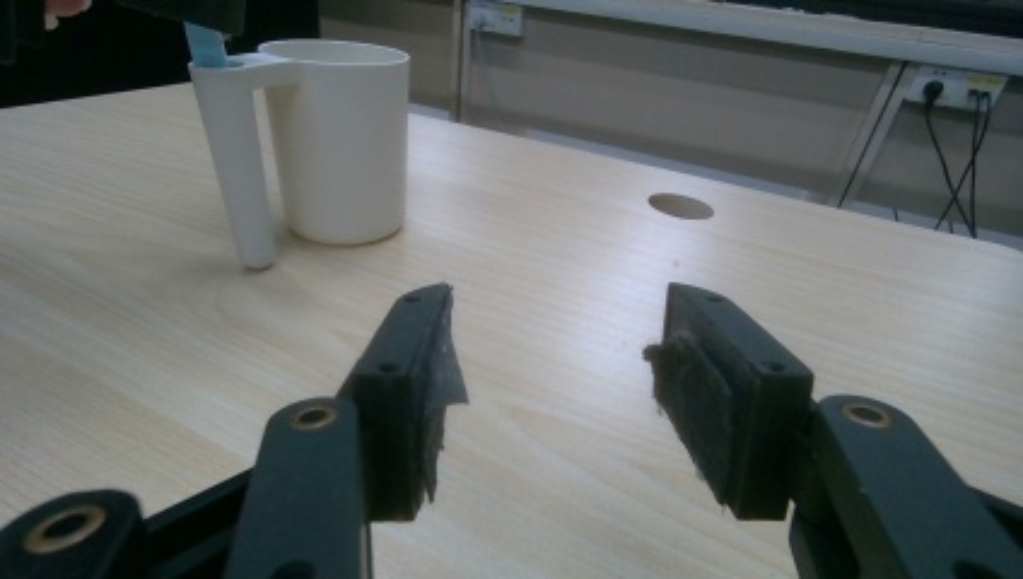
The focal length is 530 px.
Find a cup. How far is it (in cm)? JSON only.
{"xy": [331, 83], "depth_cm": 24.3}
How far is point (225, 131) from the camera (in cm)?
22.3
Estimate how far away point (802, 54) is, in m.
1.321
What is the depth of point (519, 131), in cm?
172.3
